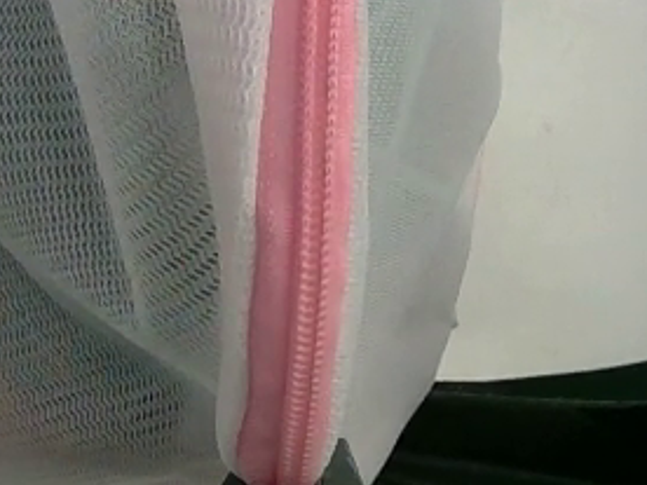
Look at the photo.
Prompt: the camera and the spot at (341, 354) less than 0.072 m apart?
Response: No.

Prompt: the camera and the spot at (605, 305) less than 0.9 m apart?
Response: Yes.

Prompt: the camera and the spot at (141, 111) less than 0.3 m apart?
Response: Yes.

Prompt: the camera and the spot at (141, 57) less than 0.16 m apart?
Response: Yes.

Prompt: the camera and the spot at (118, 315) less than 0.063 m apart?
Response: No.

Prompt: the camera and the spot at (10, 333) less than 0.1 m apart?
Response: No.

